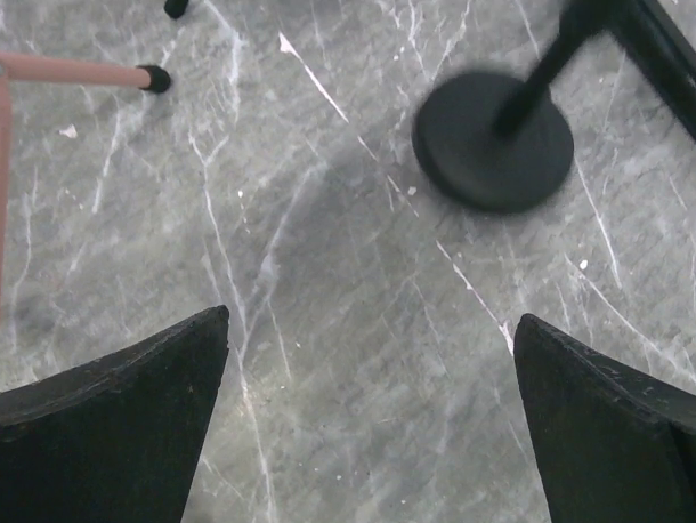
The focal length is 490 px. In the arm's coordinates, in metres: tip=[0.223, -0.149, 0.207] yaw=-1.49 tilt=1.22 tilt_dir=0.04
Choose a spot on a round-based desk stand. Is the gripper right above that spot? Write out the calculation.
Round-based desk stand: pixel (500, 171)
Going straight down, the gripper lands at: (350, 383)
Offset right in the image ≈ 0.087 m
Offset up in the image ≈ 0.126 m
Image right, in the arm's axes = (cos(yaw), sin(yaw)) = (cos(-1.49), sin(-1.49)) = (0.081, -0.997)
Image up, in the arm's axes = (-sin(yaw), cos(yaw)) = (0.997, 0.081)
Move = offset right × image right + offset up × image up = 0.087 × (0.081, -0.997) + 0.126 × (0.997, 0.081) = (0.133, -0.077) m
Target = tip + move = (0.223, -0.149) + (0.133, -0.077) = (0.356, -0.226) m
Distance to move = √(0.133² + (-0.077)²) = 0.154 m
Lined up (within 0.02 m)? 0.154 ≥ 0.02, so no
